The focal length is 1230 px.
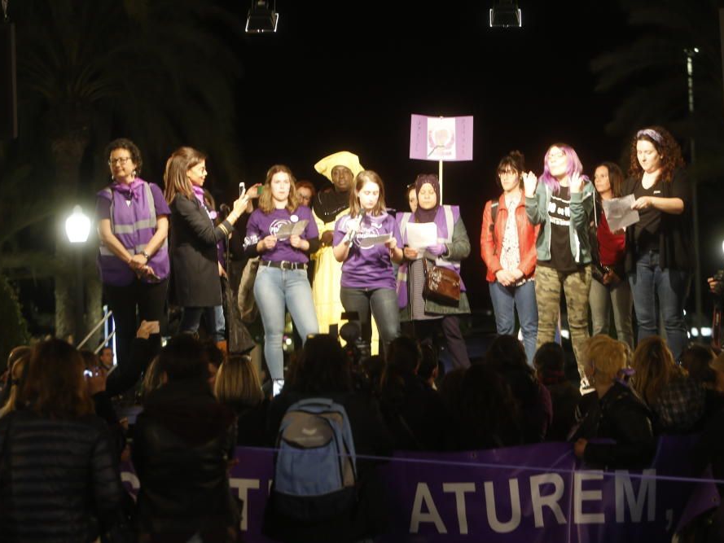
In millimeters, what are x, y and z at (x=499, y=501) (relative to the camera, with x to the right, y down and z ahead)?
(731, 1220, 6557)

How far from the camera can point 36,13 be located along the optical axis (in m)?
18.9

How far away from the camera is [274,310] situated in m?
10.4

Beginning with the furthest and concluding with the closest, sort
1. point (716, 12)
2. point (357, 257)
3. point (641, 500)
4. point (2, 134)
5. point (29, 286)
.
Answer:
point (29, 286) > point (716, 12) > point (357, 257) > point (2, 134) > point (641, 500)

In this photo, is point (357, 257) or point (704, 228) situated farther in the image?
point (704, 228)

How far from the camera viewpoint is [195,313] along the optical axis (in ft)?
32.4

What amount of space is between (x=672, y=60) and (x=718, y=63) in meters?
0.86

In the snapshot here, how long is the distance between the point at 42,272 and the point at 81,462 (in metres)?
15.9

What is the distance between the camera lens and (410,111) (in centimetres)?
2791

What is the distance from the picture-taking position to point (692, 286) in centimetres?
2680

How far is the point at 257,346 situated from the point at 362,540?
5.22m

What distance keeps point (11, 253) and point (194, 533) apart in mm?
15949

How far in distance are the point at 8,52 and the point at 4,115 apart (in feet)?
1.49

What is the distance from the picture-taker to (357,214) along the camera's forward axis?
35.0 feet

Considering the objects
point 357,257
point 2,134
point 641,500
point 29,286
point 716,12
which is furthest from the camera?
point 29,286

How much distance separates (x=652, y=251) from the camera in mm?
10262

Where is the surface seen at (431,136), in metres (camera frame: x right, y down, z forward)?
(0.69, -1.35, 12.32)

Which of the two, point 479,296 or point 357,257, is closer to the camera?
point 357,257

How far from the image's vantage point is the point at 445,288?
1064 cm

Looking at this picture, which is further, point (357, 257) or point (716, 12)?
point (716, 12)

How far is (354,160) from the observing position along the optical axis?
12079mm

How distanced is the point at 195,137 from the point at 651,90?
7484mm

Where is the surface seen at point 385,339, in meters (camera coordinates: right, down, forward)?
(0.20, 0.58, 10.42)
